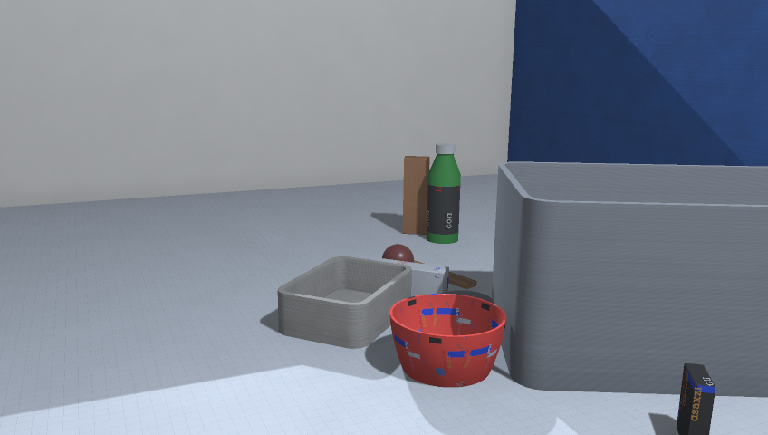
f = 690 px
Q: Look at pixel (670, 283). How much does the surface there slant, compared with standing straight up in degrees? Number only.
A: 0
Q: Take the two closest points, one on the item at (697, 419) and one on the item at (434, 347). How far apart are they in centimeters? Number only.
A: 15.1
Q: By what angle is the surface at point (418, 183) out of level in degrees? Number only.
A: 90
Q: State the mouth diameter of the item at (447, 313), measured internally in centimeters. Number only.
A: 10.4
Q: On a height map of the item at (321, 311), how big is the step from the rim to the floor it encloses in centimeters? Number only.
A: 4.0
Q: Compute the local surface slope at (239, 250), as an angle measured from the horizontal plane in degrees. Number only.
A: 0
